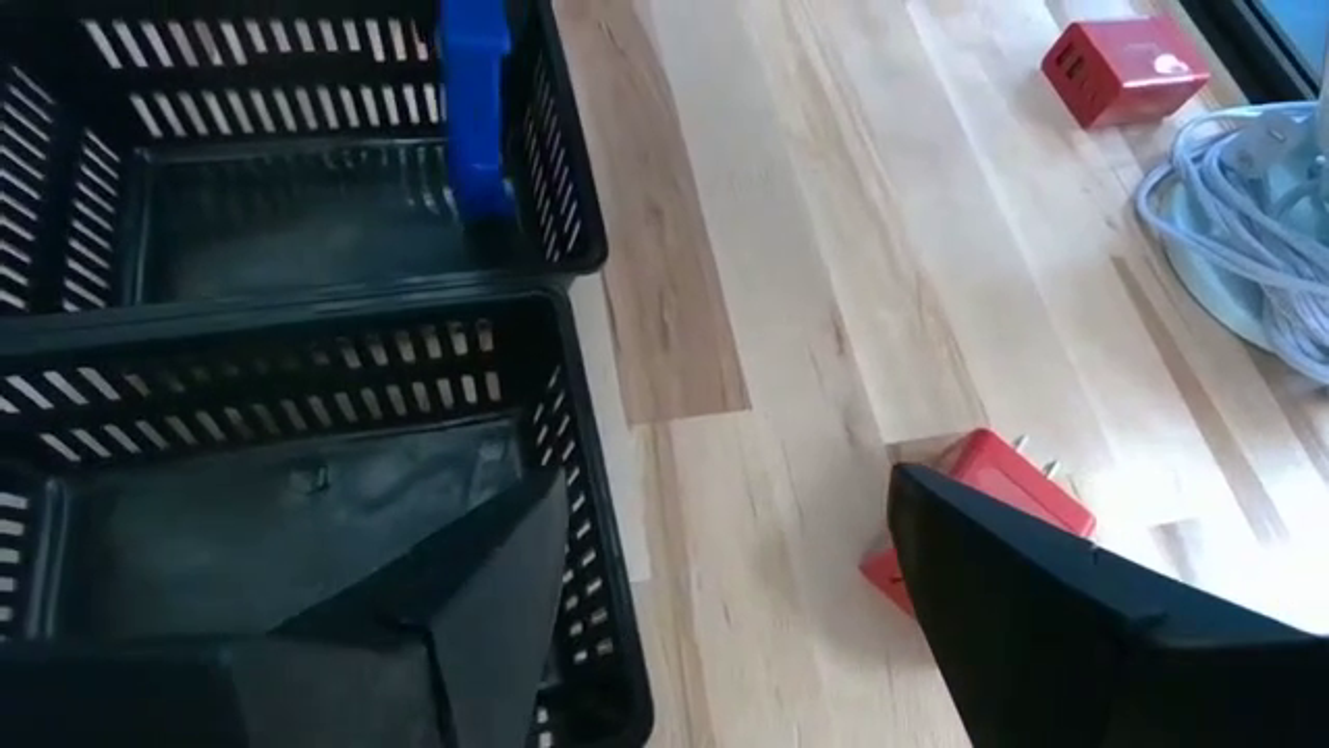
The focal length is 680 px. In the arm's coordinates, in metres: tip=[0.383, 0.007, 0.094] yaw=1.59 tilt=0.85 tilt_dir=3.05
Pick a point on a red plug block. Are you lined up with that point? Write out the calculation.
Red plug block: at (1124, 65)
Where the gripper would land if it went straight down: (672, 597)
Gap right in the image ≈ 0.204 m
Gap up in the image ≈ 0.233 m
Image right, in the arm's axes = (cos(yaw), sin(yaw)) = (cos(1.59), sin(1.59)) = (-0.019, 1.000)
Image up, in the arm's axes = (-sin(yaw), cos(yaw)) = (-1.000, -0.019)
Move = gap right * image right + gap up * image up = 0.204 * (-0.019, 1.000) + 0.233 * (-1.000, -0.019) = (-0.237, 0.200) m
Goal = tip + move = (0.383, 0.007) + (-0.237, 0.200) = (0.146, 0.207) m
Distance to move = sqrt((-0.237)^2 + 0.200^2) = 0.310 m
Lined up (within 0.02 m)? 0.310 >= 0.02, so no
